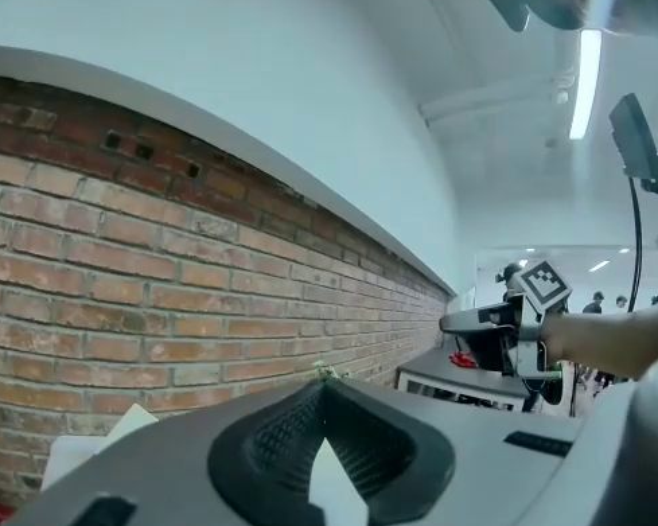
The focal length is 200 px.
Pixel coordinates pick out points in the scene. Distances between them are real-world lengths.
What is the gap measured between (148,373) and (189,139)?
53.8cm

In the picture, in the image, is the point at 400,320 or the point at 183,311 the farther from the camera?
the point at 400,320

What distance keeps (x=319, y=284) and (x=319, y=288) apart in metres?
0.01

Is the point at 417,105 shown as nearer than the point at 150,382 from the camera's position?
No

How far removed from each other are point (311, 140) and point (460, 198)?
305.1 centimetres

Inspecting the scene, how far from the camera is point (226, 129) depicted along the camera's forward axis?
349 mm

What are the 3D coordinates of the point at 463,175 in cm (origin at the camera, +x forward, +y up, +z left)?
(253.4, 126.5, -189.6)

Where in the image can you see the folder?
(100, 439)

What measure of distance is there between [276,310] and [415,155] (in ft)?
4.08

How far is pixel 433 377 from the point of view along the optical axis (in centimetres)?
104.3

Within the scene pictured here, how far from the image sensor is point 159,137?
33.8 cm

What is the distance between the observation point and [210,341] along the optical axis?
1.356 feet

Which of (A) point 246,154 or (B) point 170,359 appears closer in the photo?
(B) point 170,359

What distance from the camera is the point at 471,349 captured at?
0.27 m

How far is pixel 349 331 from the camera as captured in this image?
82.3 cm

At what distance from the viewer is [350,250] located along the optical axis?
2.784ft

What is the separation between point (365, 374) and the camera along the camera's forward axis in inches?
35.90

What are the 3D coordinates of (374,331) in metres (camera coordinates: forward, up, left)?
(0.989, -0.347, -0.236)
